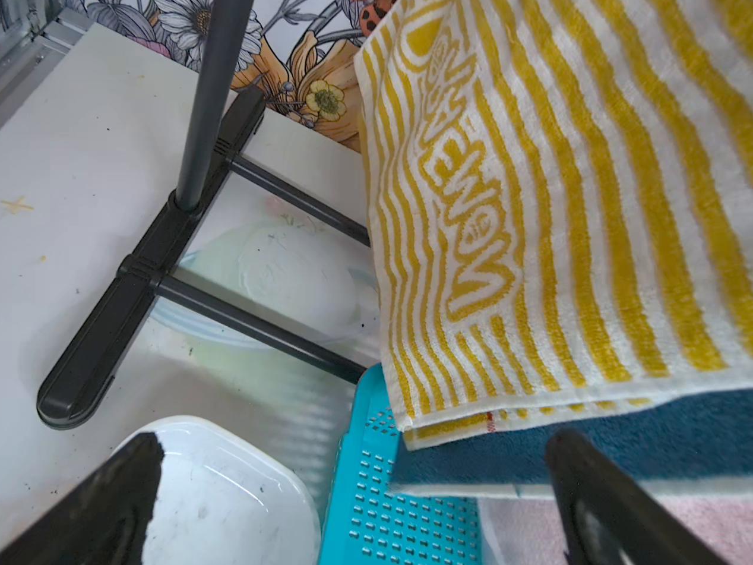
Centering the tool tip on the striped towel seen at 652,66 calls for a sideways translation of 10.0 cm right.
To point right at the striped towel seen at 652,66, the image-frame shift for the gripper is up.
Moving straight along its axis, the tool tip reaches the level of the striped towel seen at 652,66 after 8.3 cm.
